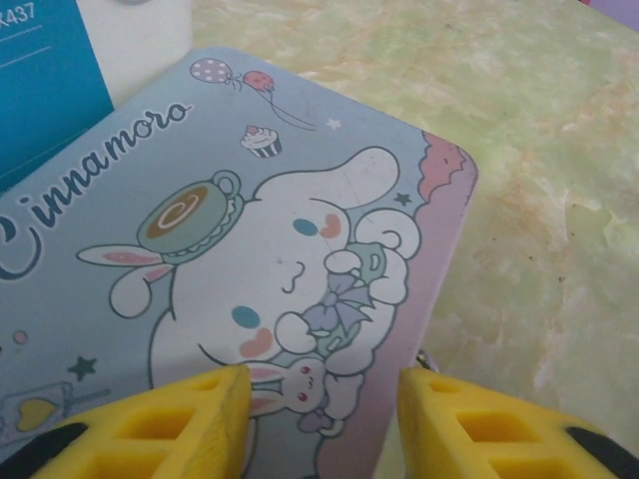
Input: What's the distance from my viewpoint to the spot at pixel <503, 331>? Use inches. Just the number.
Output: 7.7
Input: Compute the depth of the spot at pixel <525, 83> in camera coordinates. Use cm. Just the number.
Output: 32.2
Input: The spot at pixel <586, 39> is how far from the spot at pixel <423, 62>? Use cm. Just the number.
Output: 19.2
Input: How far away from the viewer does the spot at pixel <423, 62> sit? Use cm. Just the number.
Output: 32.0
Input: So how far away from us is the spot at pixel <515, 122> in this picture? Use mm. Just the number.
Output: 292
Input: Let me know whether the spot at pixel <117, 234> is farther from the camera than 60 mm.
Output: Yep
